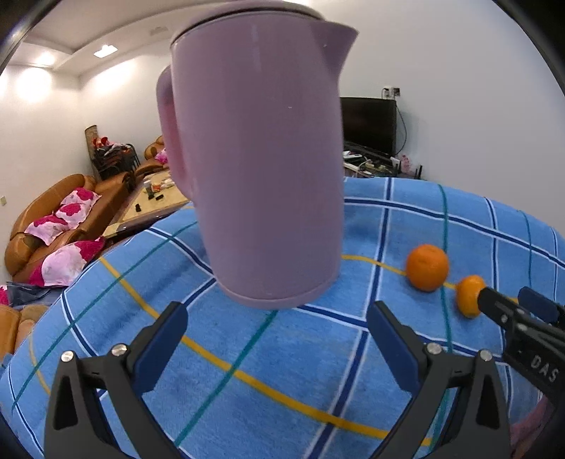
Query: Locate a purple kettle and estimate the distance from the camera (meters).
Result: column 261, row 170, 0.121 m
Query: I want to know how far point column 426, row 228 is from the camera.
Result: It's about 0.201 m away.
